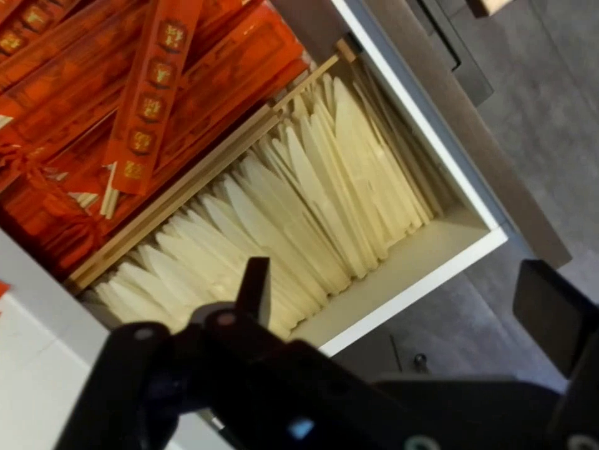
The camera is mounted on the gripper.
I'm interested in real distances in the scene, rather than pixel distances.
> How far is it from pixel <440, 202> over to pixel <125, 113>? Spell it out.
eleven inches
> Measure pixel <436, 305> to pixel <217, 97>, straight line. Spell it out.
forty-one inches
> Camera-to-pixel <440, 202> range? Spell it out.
sixteen inches
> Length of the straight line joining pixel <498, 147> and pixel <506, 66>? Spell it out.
thirty-seven inches
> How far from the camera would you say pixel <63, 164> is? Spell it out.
fifteen inches
